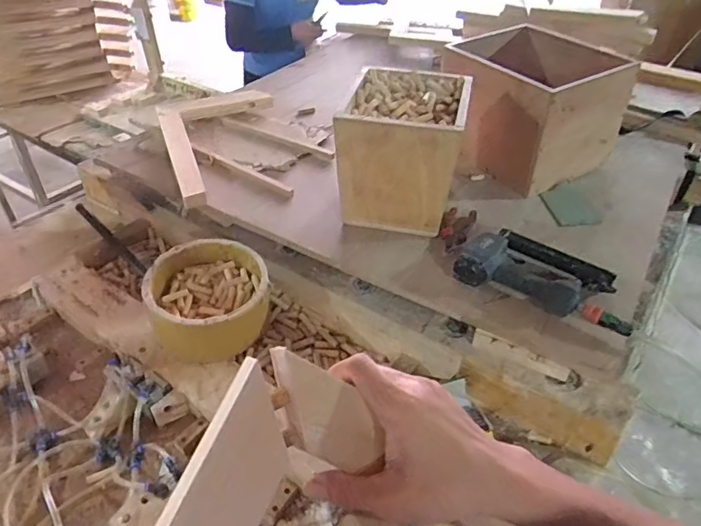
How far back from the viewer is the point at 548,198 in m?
1.188

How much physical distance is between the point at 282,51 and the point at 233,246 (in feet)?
4.570

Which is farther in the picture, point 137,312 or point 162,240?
point 162,240

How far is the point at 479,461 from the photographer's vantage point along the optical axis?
0.352 m

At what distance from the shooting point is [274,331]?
3.274 ft

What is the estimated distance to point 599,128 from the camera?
3.818ft

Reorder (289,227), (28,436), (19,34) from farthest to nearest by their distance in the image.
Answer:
(19,34)
(289,227)
(28,436)

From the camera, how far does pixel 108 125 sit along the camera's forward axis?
1.881 m

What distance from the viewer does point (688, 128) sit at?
4.570ft

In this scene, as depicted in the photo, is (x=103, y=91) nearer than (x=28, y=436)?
No

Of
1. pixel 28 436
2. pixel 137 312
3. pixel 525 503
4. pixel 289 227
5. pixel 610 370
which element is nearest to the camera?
pixel 525 503

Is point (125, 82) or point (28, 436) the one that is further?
point (125, 82)

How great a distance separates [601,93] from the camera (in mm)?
1069

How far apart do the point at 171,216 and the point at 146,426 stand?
538 millimetres

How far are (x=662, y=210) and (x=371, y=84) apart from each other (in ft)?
2.332

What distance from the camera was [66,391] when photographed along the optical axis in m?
0.957

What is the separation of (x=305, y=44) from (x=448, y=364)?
168.0cm

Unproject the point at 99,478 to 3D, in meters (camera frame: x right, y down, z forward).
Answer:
(-0.392, 0.337, 0.805)

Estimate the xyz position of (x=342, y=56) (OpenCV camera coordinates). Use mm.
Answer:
(-29, -756, 1913)

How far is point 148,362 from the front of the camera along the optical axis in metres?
0.932

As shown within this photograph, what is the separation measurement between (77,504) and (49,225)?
0.818 metres

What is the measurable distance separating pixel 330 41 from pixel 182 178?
50.39 inches

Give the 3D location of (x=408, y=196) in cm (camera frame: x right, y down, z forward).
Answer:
(10.9, -12.5, 98.4)
